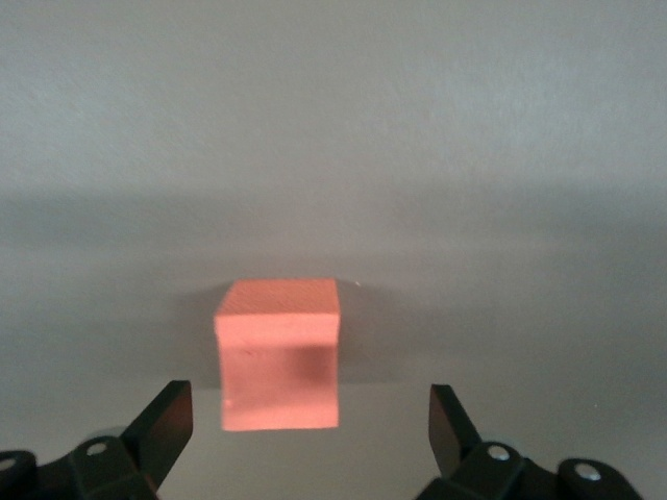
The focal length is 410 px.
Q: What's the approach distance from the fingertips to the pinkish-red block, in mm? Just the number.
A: 22
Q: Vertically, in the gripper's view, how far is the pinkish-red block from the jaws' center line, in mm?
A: up by 28
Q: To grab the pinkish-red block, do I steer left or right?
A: left
